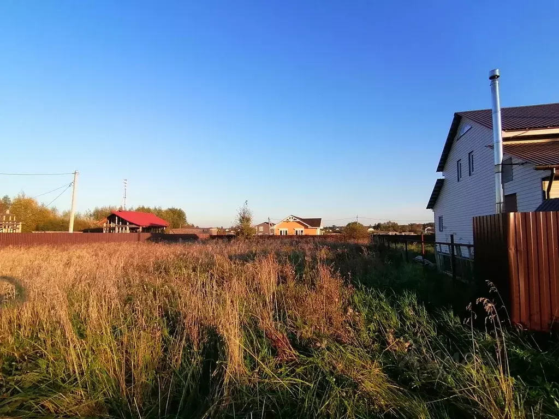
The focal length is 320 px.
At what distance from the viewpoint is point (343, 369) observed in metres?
2.86

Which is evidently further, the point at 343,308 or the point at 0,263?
the point at 0,263

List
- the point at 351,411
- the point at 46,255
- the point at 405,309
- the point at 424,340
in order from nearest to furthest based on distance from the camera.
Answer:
the point at 351,411
the point at 424,340
the point at 405,309
the point at 46,255

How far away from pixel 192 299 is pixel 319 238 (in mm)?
22742

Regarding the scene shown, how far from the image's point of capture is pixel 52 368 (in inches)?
126

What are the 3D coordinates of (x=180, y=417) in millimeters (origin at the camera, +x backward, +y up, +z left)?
(-2559, -1684, 803)

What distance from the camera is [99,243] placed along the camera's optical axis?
62.5 ft

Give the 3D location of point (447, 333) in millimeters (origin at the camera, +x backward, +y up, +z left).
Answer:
(-3867, -1522, -2063)

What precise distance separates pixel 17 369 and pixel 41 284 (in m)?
2.04

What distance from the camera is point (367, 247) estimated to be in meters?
11.8

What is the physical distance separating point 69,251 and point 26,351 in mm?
11412

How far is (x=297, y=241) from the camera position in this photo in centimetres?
1789

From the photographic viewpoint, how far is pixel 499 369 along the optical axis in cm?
281

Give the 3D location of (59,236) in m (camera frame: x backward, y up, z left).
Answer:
(-24.53, -2.10, 17.08)

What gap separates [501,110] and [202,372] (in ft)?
65.1

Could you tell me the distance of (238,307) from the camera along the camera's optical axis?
403cm

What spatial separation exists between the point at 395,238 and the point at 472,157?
6583 millimetres

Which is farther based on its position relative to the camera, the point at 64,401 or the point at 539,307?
the point at 539,307

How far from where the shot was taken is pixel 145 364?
3.13 meters

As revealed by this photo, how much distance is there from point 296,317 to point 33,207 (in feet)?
169

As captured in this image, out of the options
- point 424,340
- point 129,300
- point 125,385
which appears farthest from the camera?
point 129,300

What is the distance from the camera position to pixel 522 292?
3.73 meters
